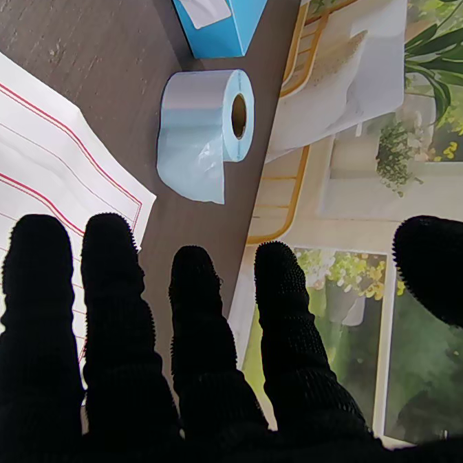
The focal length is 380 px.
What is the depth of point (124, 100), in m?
0.31
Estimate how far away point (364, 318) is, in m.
0.48
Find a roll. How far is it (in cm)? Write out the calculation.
Pixel: (206, 128)
Edges: (198, 200), (212, 70)
Size in pixels = sqrt((212 - 198)**2 + (200 - 70)**2) = 131 px
Physical size ~ 12.0 cm
Depth = focal length * physical size / size in pixels = 380 * 12.0 / 131 = 34.8 cm
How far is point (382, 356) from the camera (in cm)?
45.4
